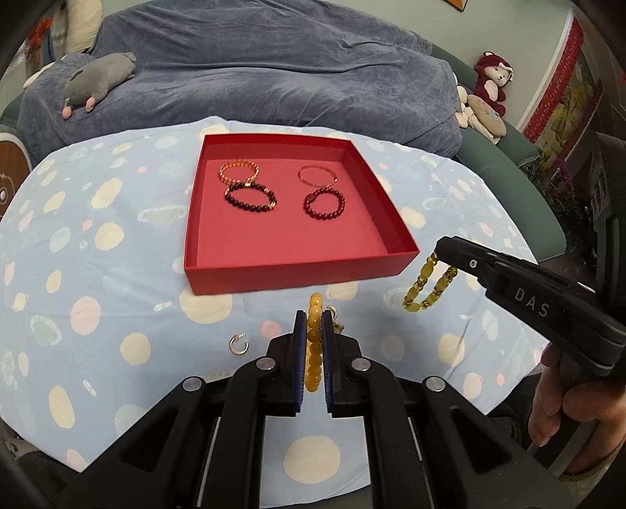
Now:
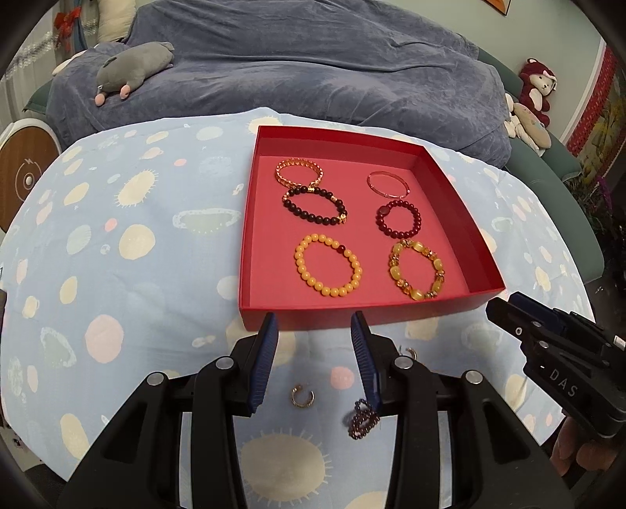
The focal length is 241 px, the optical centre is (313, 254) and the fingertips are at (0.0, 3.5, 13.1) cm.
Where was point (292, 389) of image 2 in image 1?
[230, 340]
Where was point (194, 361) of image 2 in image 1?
[156, 323]
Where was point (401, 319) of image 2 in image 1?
[322, 282]
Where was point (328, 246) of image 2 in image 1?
[259, 227]
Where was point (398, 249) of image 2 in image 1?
[321, 228]
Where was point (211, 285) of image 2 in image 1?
[168, 263]
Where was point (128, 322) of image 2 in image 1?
[104, 299]
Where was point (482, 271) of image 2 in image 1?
[399, 239]
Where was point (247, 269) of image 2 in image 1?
[193, 246]
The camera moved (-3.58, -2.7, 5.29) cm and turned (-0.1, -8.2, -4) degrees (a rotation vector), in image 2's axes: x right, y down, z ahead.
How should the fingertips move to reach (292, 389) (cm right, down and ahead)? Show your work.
Same point in image 1: (230, 340)
Lens distortion: too large to triangulate
Depth ≈ 15.8 cm
Right of the camera ≈ -1.6 cm
Down from the camera ≈ 10.0 cm
From the fingertips = (right, down, depth) − fingertips = (-1.6, 10.0, 15.8) − (0.0, 3.5, 13.1) = (-1.6, 6.5, 2.7) cm
Is that point where the fingertips would close? no
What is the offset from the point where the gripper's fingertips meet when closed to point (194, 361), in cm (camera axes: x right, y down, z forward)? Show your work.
Same point in image 1: (156, 323)
Lens distortion: too large to triangulate
Depth ≈ 15.6 cm
Right of the camera ≈ -9.2 cm
Down from the camera ≈ 8.3 cm
From the fingertips = (right, down, depth) − fingertips = (-9.2, 8.3, 15.6) − (0.0, 3.5, 13.1) = (-9.2, 4.8, 2.5) cm
Is that point where the fingertips would close? no
